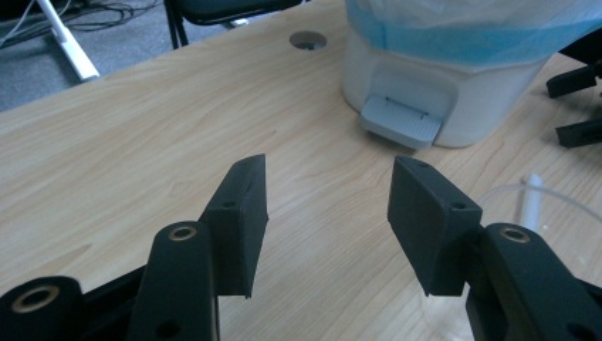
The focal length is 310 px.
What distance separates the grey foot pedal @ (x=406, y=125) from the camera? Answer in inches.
approx. 11 inches
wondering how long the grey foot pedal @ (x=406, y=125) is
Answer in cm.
approx. 7 centimeters
